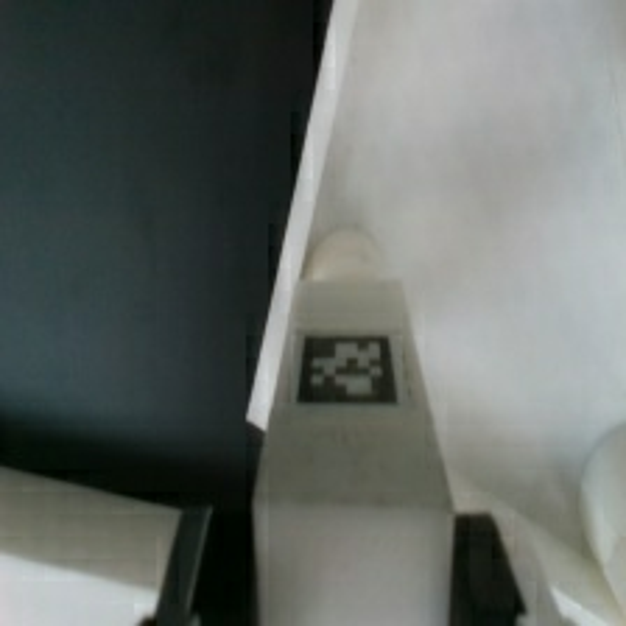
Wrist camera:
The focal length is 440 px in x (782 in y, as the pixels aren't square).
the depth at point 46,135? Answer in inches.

Approx. 6.4 inches

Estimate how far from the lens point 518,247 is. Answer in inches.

Approx. 6.3 inches

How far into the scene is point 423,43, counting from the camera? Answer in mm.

Approx. 148 millimetres

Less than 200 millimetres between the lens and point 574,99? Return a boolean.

True

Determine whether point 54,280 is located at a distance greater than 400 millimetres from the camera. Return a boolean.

False

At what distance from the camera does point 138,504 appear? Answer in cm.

Approx. 18.5 centimetres

